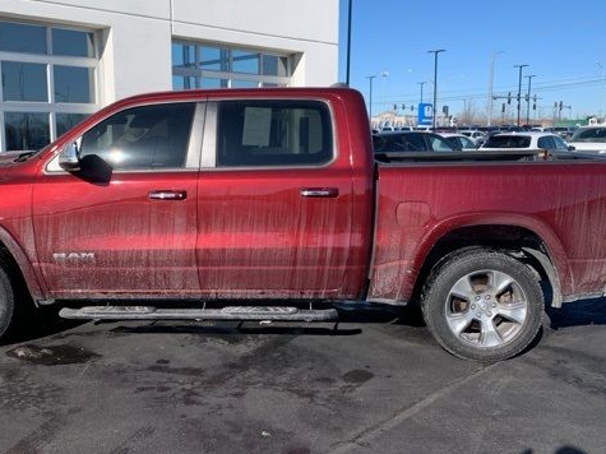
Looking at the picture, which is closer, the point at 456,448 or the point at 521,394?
the point at 456,448

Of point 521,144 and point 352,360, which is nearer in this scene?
point 352,360

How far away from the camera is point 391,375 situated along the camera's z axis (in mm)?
4645

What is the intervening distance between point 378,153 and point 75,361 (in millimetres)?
3134

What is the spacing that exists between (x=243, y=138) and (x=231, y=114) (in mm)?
218

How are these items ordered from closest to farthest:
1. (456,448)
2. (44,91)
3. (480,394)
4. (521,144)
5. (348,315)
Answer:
(456,448) → (480,394) → (348,315) → (44,91) → (521,144)

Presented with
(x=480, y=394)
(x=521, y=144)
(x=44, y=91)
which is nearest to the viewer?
(x=480, y=394)

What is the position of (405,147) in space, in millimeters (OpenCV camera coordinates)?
(2610, -2049, 16382)

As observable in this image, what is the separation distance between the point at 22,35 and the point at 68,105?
1.19m

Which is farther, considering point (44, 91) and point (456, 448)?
point (44, 91)

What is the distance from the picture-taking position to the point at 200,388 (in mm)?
4347

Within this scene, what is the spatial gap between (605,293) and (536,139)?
50.1 feet

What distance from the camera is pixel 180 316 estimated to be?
4.73 m

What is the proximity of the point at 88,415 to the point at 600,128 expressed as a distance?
78.3 feet

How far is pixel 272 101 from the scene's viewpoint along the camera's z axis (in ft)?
16.0

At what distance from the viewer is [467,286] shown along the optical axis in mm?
4896

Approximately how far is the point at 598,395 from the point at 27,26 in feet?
28.3

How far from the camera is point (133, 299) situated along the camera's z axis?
4896 mm

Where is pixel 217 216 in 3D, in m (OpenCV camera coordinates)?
(-0.64, -0.08, 4.69)

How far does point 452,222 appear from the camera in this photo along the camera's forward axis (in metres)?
4.72

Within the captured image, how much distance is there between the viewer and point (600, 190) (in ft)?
15.6

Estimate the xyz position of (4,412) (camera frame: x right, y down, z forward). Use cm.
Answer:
(-190, 118, 392)

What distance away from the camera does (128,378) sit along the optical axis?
14.8ft
